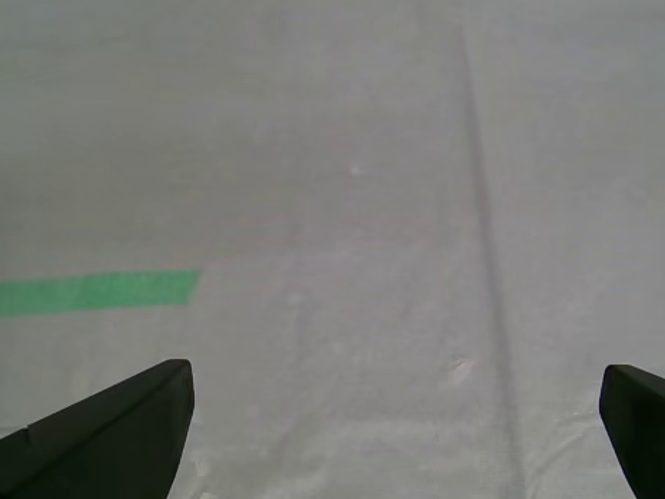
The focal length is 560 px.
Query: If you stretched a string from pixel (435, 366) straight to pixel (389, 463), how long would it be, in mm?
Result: 56
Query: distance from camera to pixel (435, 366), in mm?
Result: 290
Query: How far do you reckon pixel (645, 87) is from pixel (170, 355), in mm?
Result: 319
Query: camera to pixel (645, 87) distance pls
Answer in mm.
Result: 333
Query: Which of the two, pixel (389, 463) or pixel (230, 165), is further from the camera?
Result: pixel (230, 165)
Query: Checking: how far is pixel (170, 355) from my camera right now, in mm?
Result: 292
